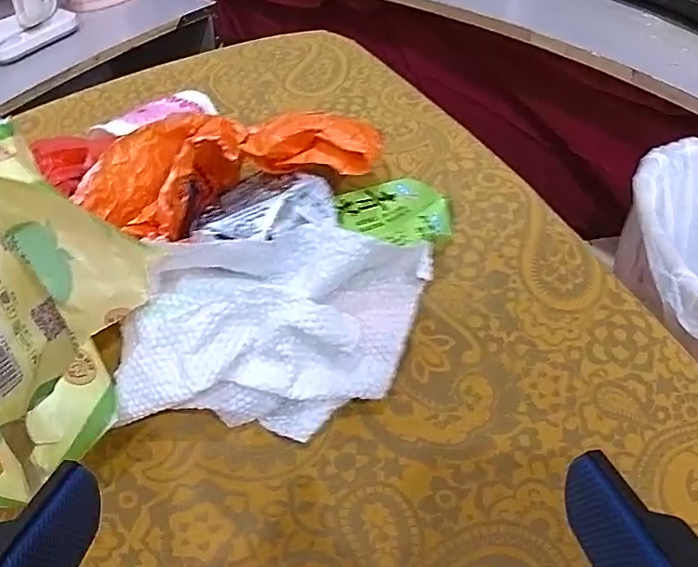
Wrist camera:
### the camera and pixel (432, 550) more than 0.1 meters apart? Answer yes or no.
yes

